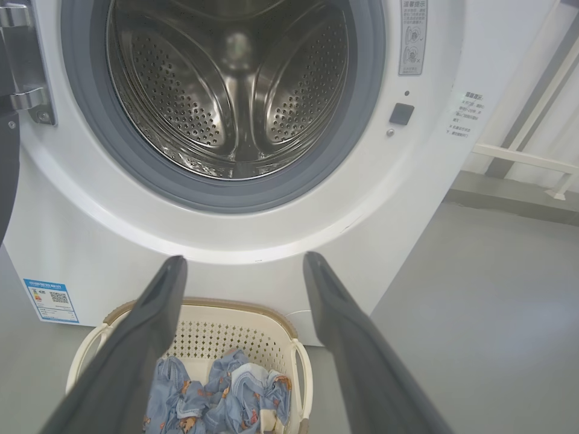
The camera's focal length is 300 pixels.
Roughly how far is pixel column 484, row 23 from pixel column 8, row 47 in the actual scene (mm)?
409

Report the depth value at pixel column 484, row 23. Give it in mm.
273

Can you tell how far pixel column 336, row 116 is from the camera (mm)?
330

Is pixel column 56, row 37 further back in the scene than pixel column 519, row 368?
No

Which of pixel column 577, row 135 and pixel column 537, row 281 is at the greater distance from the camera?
pixel column 577, row 135

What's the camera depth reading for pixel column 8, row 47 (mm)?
211

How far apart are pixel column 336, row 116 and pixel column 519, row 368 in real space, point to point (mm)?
673

